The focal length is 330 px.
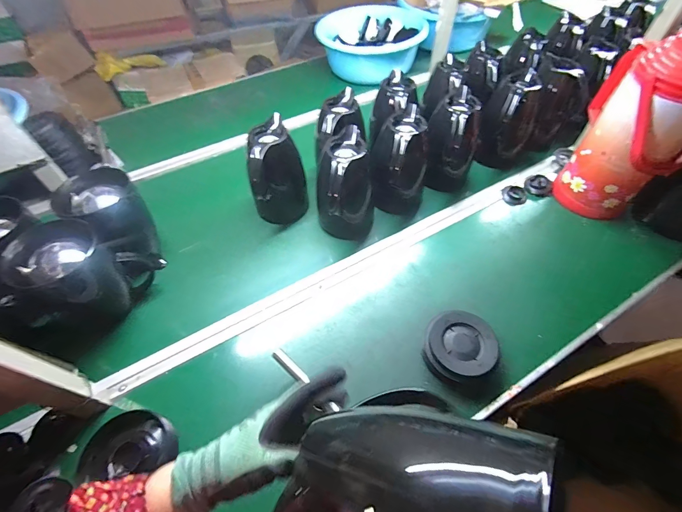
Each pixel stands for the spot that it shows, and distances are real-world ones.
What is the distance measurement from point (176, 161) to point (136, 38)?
4.652 ft

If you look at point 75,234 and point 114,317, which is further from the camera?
point 114,317

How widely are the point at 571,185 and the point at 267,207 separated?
2.257 ft

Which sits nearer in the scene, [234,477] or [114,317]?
[234,477]

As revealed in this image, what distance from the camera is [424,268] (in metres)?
0.679

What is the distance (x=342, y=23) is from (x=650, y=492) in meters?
1.528

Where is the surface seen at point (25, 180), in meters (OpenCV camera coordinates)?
(-0.663, -0.159, 0.692)

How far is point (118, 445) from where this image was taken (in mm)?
470

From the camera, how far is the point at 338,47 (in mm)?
1071

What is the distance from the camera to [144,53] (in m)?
1.830

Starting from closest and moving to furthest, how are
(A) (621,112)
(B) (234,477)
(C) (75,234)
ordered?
(B) (234,477)
(C) (75,234)
(A) (621,112)

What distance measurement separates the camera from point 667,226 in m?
0.699

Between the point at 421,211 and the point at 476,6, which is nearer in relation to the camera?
the point at 421,211

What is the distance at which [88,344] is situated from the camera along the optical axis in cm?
59.7

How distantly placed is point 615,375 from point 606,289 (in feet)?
0.983

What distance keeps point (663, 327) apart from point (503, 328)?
0.796 m

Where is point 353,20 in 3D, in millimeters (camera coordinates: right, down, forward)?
(40, -779, 1090)

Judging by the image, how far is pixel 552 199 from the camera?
2.532 feet

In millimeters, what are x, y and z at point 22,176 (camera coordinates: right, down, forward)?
(-661, -164, 684)

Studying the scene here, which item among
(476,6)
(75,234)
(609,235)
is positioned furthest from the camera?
(476,6)

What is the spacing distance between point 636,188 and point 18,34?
9.026 ft

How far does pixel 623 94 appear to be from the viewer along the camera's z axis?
605mm

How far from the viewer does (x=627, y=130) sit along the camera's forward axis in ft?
1.946
